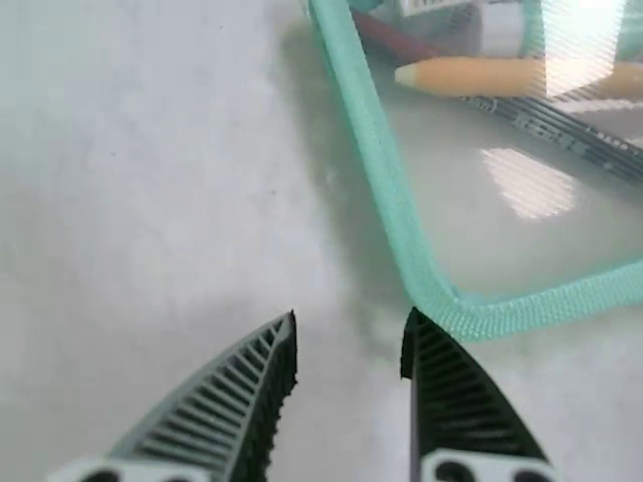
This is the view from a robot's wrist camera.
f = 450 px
Question: Could you estimate how far the point at <134, 251> is from the camera? Give it in cm.
Answer: 15.5 cm.

Question: Find the distance between the point at <288, 443> and the point at <43, 80>. Give it in cm.
Answer: 15.9 cm.

Question: How far does the camera sit from the point at <345, 155>? Give it in cm.
Answer: 15.6 cm.

Question: Which has the larger distance to the camera, the point at <440, 326> or the point at <351, 143>?
Answer: The point at <351, 143>.

Question: How far is the point at <43, 80> from me, looking through this camera? Give it in cm.
Answer: 17.2 cm.

Question: camera to the point at <288, 443> distance pls
Give it in cm.
Answer: 13.9 cm.

Question: Is the camera more than 30 cm away from the point at <293, 398>? Yes or no?
Answer: No.

